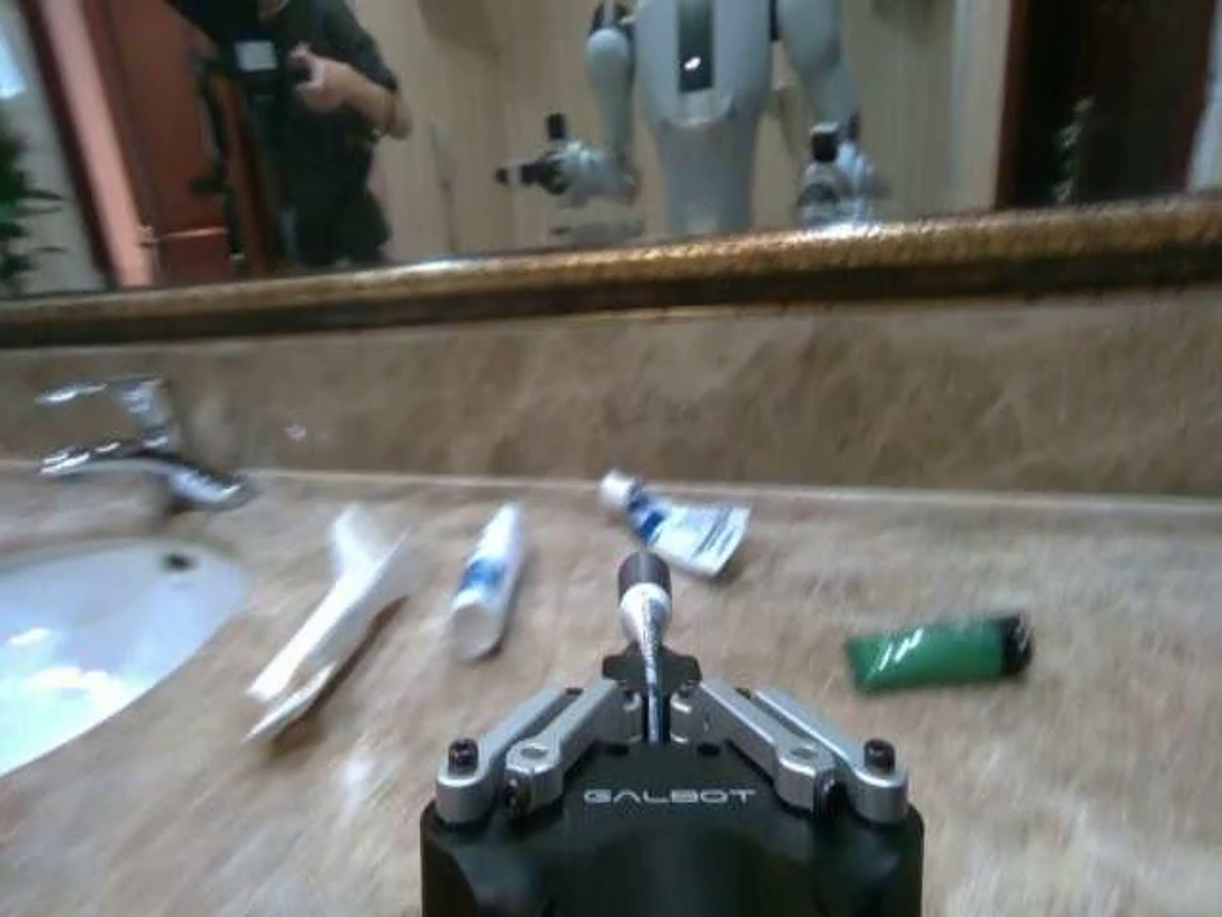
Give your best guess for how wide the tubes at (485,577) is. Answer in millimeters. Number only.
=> 41
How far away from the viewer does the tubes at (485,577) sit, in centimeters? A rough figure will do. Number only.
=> 44
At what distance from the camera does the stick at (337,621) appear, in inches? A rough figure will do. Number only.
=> 17
